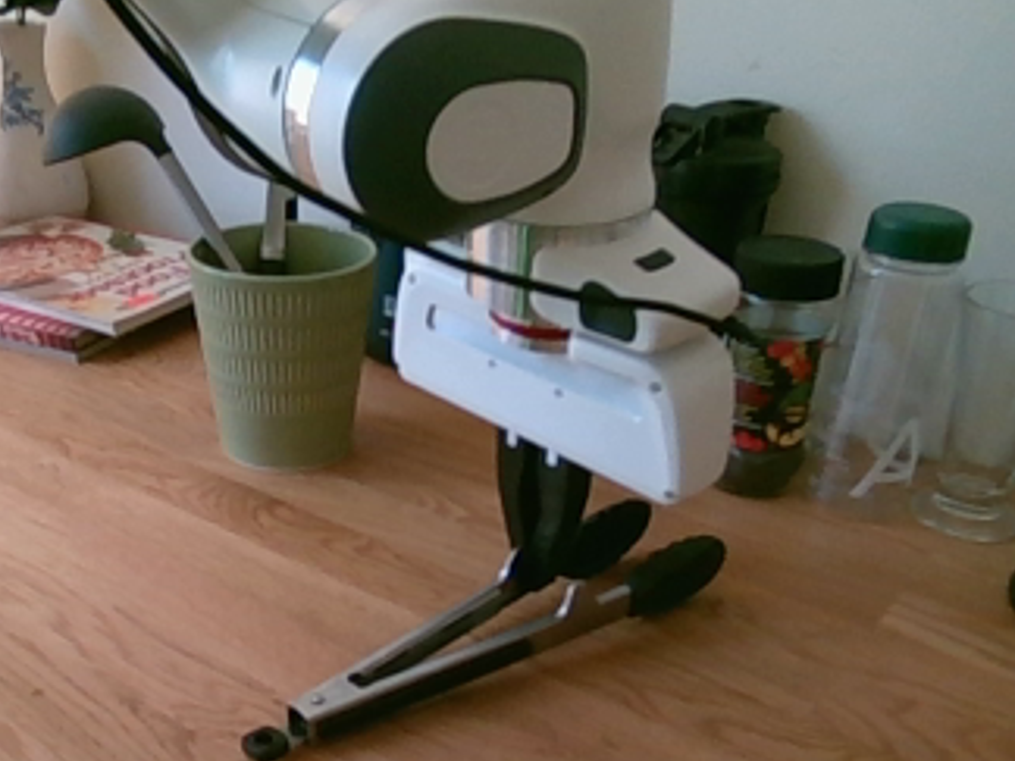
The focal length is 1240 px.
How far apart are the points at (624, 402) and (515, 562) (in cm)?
14.2
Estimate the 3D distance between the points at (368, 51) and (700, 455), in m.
0.23
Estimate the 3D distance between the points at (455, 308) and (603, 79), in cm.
15.4
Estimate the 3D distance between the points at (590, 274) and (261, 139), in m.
0.15
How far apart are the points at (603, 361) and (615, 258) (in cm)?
4.6
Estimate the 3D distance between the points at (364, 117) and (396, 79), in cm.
1.7
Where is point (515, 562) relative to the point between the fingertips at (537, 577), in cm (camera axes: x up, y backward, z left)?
0.9, 0.6, 1.3
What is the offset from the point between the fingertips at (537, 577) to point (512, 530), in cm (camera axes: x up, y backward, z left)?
2.6, 1.5, 1.6
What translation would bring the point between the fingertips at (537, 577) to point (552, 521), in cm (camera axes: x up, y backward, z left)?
3.0, 4.4, -0.1
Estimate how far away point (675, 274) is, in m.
0.55
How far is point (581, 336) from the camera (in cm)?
56.2
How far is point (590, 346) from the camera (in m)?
0.56
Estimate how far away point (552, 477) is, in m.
0.64
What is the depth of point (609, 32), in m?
0.50
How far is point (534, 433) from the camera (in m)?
0.63
